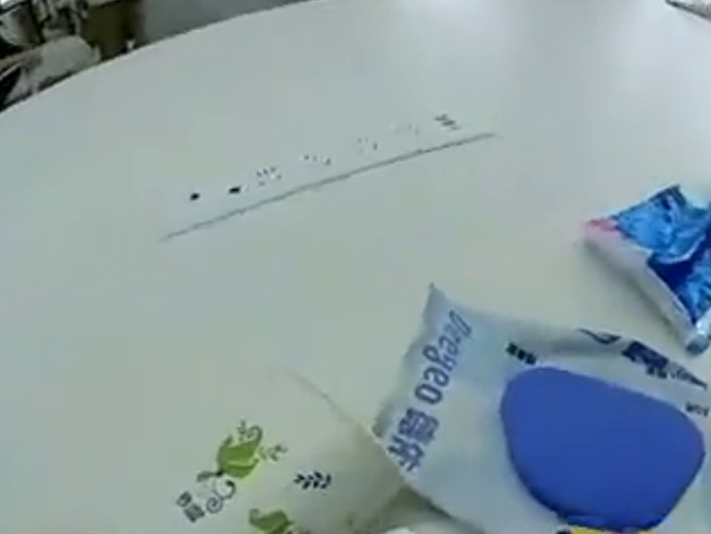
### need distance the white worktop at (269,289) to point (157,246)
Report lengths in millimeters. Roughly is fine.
106 mm

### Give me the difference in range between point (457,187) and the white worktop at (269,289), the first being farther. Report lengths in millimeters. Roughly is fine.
60 mm

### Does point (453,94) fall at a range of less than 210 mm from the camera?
no

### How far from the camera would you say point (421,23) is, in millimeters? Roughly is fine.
661 mm

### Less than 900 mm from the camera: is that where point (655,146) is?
yes

